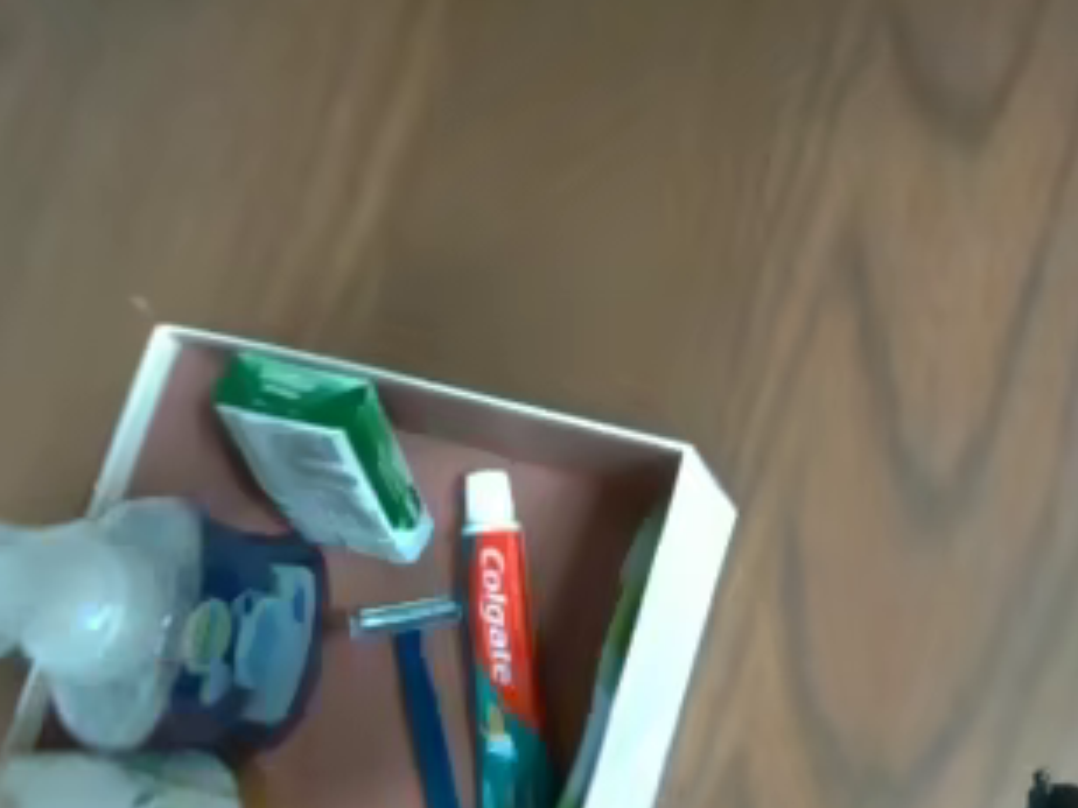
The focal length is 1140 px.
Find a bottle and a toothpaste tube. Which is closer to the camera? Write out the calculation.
Bottle: at (159, 606), depth ~ 34.4 cm
Toothpaste tube: at (498, 620), depth ~ 39.8 cm
Compare the depths: 34.4 < 39.8
Answer: bottle
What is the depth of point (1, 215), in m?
0.564
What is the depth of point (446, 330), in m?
0.457
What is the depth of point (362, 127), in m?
0.497
